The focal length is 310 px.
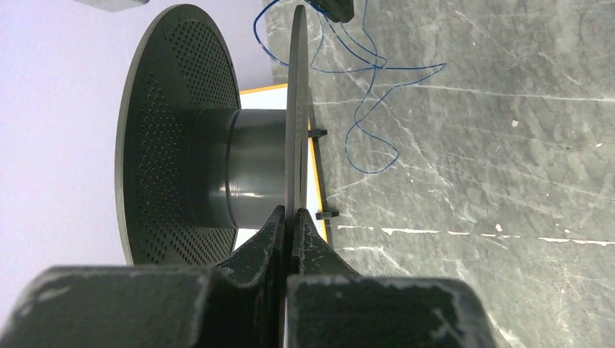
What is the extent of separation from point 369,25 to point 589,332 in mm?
439

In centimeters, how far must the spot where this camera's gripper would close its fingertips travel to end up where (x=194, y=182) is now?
5.6

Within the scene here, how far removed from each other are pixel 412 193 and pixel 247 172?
0.319 metres

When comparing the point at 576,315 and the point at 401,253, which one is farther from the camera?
the point at 401,253

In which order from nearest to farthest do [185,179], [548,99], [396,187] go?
[185,179], [548,99], [396,187]

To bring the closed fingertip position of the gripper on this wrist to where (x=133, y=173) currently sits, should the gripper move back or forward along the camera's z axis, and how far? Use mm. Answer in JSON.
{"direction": "back", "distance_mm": 25}

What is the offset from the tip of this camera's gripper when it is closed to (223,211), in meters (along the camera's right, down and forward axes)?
(-0.039, 0.002, 0.022)

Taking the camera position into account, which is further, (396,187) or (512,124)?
(396,187)

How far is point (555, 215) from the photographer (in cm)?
29.4

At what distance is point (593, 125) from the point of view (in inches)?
10.38

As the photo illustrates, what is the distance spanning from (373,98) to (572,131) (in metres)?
0.249

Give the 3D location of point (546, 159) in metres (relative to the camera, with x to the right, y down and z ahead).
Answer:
(0.228, -0.016, 0.295)

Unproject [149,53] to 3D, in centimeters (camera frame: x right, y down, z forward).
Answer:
(-6.7, -5.2, 13.3)

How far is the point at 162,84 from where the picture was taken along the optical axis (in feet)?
0.467

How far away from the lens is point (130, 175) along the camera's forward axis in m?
0.122

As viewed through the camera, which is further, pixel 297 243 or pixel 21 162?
pixel 21 162

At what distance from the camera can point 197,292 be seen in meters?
0.033

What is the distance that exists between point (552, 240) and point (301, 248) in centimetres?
31.5

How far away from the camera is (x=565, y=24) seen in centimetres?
27.2

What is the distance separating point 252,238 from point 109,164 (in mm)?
562

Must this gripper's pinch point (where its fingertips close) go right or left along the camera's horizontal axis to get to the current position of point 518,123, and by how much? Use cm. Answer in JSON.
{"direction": "right", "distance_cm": 21.9}

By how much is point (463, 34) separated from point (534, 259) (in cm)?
25.1

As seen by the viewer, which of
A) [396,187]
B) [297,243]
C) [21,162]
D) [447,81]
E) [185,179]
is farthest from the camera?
[21,162]

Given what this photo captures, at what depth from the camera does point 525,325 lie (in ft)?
1.073

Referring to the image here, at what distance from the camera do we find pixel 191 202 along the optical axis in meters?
0.164

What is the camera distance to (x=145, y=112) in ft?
0.430

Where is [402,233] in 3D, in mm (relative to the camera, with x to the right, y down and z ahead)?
(139, 84, 455)
